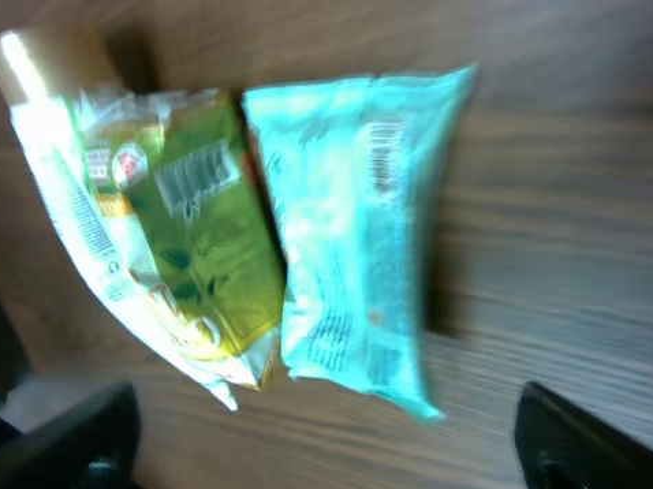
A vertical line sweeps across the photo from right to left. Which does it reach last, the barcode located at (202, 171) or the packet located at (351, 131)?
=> the barcode
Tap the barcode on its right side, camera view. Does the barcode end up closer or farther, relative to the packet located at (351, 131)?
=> farther
